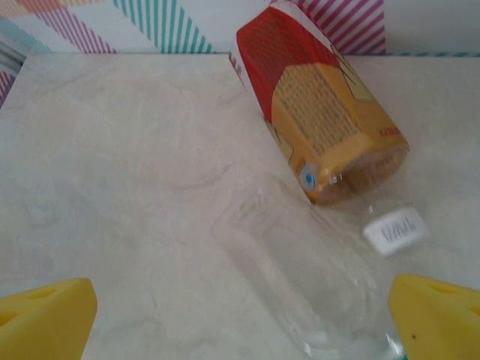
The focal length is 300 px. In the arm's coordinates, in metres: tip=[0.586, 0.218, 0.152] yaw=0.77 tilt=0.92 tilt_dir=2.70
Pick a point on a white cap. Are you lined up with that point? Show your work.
White cap: at (394, 229)
Going straight down, the gripper lands at: (320, 294)
Gap right in the image: about 0.050 m
Gap up in the image: about 0.031 m
Image right, in the arm's axes = (cos(yaw), sin(yaw)) = (cos(0.77), sin(0.77)) = (0.718, 0.696)
Image up, in the arm's axes = (-sin(yaw), cos(yaw)) = (-0.696, 0.718)
Move = gap right * image right + gap up * image up = 0.050 * (0.718, 0.696) + 0.031 * (-0.696, 0.718) = (0.014, 0.057) m
New position = tip + move = (0.586, 0.218) + (0.014, 0.057) = (0.600, 0.275) m
Length of the move = sqrt(0.014^2 + 0.057^2) = 0.059 m
Lined up (within 0.02 m)? 0.059 >= 0.02, so no
